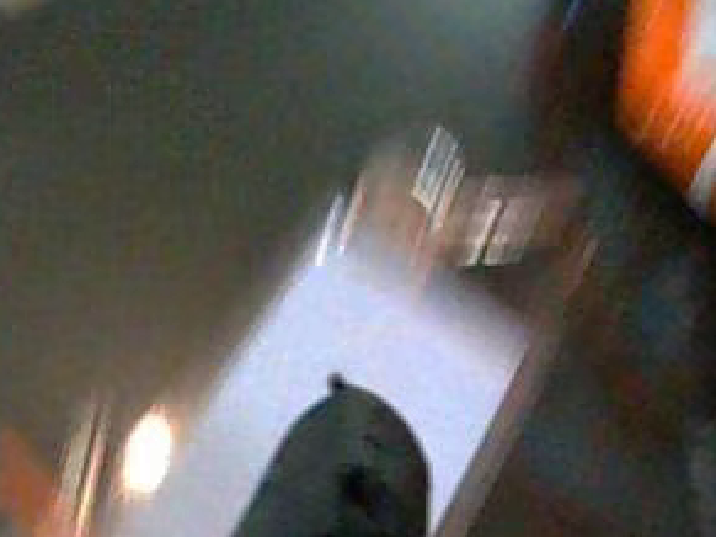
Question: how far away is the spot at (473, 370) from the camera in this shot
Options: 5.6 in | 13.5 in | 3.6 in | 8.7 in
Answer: 8.7 in

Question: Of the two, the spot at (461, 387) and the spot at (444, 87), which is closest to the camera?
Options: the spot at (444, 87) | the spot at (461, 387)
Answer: the spot at (461, 387)

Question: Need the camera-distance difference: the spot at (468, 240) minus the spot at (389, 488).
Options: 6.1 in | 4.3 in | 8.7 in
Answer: 6.1 in

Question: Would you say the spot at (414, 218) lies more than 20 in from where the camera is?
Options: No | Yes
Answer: No

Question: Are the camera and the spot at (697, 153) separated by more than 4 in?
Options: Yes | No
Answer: Yes

